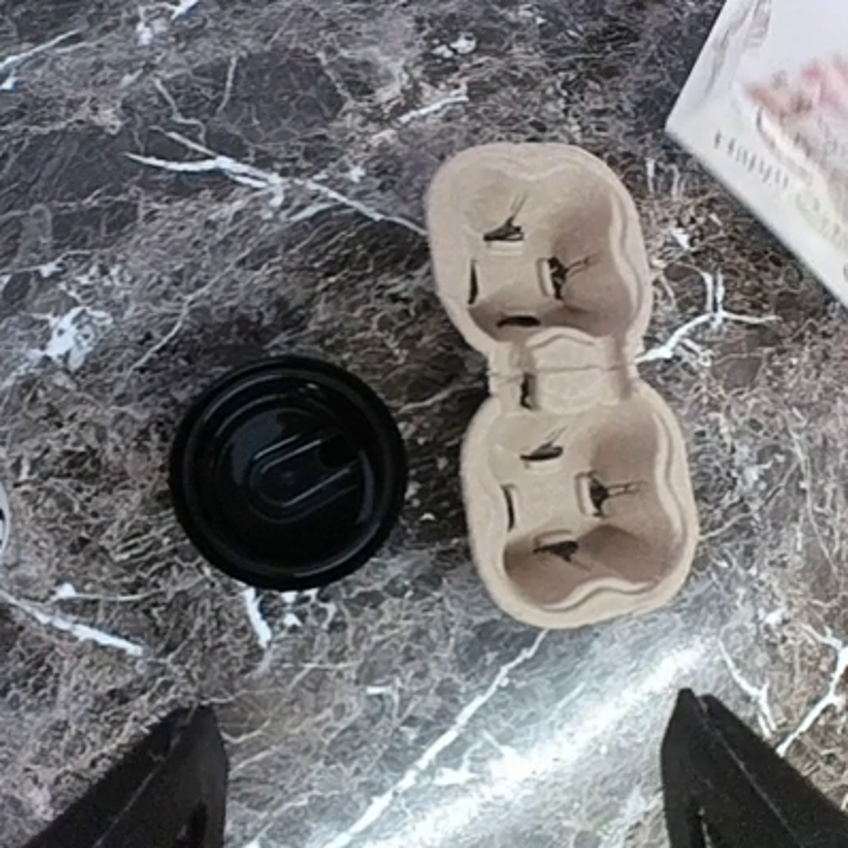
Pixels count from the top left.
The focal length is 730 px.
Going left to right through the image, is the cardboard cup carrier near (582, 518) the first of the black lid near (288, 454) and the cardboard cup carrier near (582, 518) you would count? no
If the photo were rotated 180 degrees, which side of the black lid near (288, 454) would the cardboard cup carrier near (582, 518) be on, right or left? left
